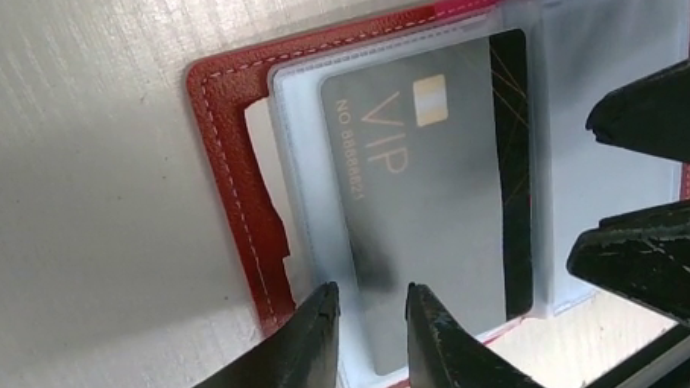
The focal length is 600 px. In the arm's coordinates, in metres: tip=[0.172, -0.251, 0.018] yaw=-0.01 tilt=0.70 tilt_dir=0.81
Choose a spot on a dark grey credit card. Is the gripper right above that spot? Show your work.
Dark grey credit card: at (420, 189)
Spot straight below the gripper: (363, 291)
Error right in the image ≈ 0.016 m
Error up in the image ≈ 0.025 m
Image right, in the arm's axes = (cos(yaw), sin(yaw)) = (cos(-0.01), sin(-0.01)) = (1.000, -0.010)
Image up, in the arm's axes = (-sin(yaw), cos(yaw)) = (0.010, 1.000)
Move = error right * image right + error up * image up = 0.016 * (1.000, -0.010) + 0.025 * (0.010, 1.000) = (0.016, 0.025) m
Goal = tip + move = (0.172, -0.251) + (0.016, 0.025) = (0.188, -0.226) m
Length of the move = sqrt(0.016^2 + 0.025^2) = 0.030 m
Lined up (within 0.02 m)? 0.030 >= 0.02, so no
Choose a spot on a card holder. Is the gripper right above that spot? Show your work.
Card holder: at (219, 143)
Spot straight below the gripper: (363, 291)
Error right in the image ≈ -0.031 m
Error up in the image ≈ 0.042 m
Image right, in the arm's axes = (cos(yaw), sin(yaw)) = (cos(-0.01), sin(-0.01)) = (1.000, -0.010)
Image up, in the arm's axes = (-sin(yaw), cos(yaw)) = (0.010, 1.000)
Move = error right * image right + error up * image up = -0.031 * (1.000, -0.010) + 0.042 * (0.010, 1.000) = (-0.031, 0.042) m
Goal = tip + move = (0.172, -0.251) + (-0.031, 0.042) = (0.141, -0.209) m
Length of the move = sqrt((-0.031)^2 + 0.042^2) = 0.052 m
Lined up (within 0.02 m)? 0.052 >= 0.02, so no
